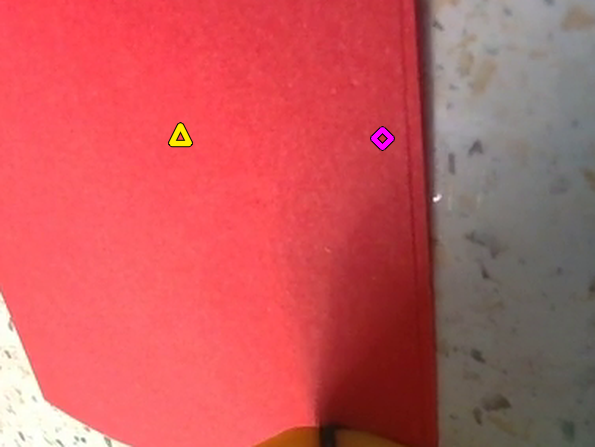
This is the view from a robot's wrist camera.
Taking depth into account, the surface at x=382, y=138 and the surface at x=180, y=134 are 3 cm apart.
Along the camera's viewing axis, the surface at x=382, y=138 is 6 cm out.
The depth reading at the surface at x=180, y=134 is 8 cm.
